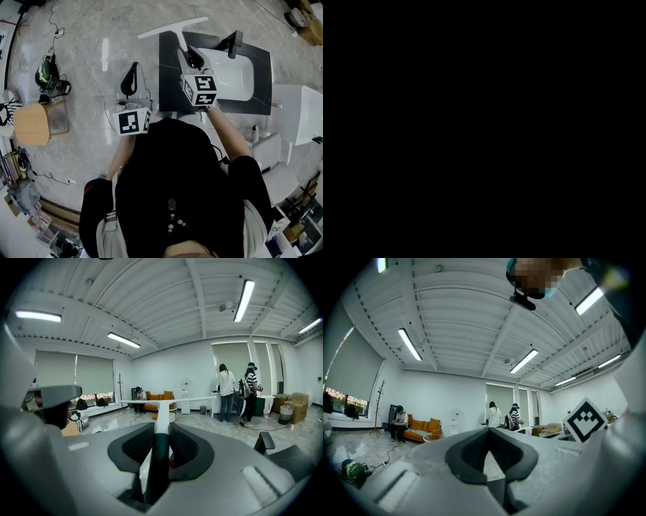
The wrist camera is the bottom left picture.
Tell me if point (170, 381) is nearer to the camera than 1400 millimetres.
no

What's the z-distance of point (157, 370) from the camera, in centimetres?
Point (157, 370) appears at a camera distance of 316.4 centimetres.

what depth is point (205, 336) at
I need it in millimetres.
Point (205, 336) is at a depth of 1971 millimetres.

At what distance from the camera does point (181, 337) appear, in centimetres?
Point (181, 337) lies at roughly 238.2 centimetres from the camera.

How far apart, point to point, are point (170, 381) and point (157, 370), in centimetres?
Measured in 3D, the distance from point (170, 381) to point (157, 370) is 76.0 centimetres.

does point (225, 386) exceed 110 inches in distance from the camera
no

